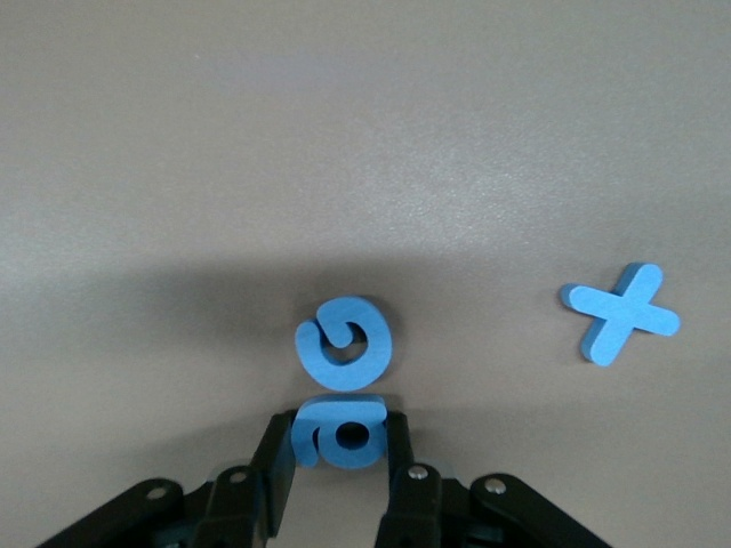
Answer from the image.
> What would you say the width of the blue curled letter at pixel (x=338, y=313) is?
0.031 metres
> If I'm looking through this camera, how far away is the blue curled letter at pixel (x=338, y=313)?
0.147 metres
